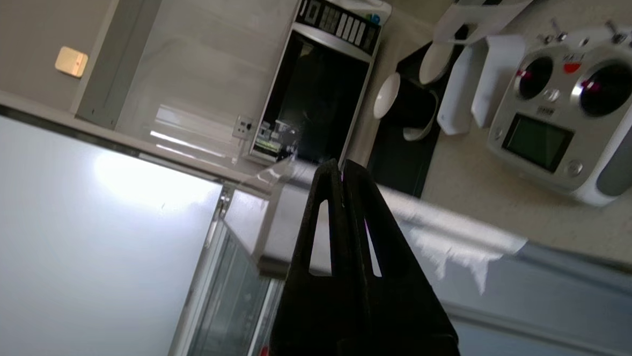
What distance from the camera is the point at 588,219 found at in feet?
1.168

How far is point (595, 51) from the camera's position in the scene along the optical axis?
348 mm

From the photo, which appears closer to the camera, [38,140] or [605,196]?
[605,196]

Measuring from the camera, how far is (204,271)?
71.5 centimetres

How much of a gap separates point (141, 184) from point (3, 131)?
24.7cm

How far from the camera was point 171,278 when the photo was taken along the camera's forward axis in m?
0.690

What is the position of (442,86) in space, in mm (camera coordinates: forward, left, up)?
(674, -243, 175)

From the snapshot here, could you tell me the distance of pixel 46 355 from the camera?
0.616m

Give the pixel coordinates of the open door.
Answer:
(450,229)

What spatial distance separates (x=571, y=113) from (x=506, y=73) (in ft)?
0.530

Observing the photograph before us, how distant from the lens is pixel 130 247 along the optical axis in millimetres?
670

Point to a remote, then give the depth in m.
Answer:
(573, 111), 0.357 m

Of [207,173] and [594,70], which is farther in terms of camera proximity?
[207,173]

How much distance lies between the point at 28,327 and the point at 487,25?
3.035 ft

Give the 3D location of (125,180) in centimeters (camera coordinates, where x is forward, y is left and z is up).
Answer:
(67.6, 37.3, -0.5)

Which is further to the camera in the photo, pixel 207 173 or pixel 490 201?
pixel 207 173

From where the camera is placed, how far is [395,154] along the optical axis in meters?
0.775

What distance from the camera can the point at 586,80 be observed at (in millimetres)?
355

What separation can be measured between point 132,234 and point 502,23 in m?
0.737
